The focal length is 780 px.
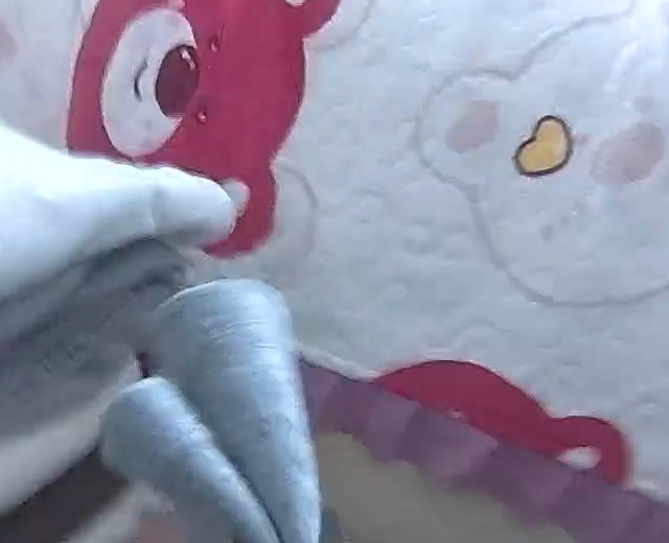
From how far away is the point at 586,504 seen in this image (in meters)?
0.492

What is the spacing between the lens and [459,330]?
0.505 metres

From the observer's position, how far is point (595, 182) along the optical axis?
1.541 feet

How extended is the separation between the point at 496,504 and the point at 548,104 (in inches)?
10.56

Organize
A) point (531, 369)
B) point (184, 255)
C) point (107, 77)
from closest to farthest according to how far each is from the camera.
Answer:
1. point (184, 255)
2. point (531, 369)
3. point (107, 77)

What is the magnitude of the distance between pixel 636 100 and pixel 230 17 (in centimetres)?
28.2

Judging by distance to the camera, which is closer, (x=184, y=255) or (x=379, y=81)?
(x=184, y=255)

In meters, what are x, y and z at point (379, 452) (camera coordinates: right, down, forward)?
(0.032, 0.125, 0.536)

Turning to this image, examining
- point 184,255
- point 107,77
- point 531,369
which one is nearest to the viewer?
point 184,255

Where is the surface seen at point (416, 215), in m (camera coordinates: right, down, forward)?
(0.053, -0.037, 0.506)

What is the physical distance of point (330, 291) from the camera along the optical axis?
1.730ft

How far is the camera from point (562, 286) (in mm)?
481

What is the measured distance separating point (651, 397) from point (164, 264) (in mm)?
311

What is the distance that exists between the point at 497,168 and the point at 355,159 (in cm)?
9.3

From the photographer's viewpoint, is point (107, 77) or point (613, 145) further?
point (107, 77)

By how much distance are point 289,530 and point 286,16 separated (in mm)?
463

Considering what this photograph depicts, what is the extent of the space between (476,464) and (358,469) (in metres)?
0.086

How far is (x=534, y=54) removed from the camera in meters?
0.477

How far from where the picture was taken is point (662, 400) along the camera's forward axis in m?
0.468

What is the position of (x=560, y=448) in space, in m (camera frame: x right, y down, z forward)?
(0.150, 0.114, 0.492)

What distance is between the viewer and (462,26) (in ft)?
1.609

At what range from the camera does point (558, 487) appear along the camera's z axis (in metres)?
0.496
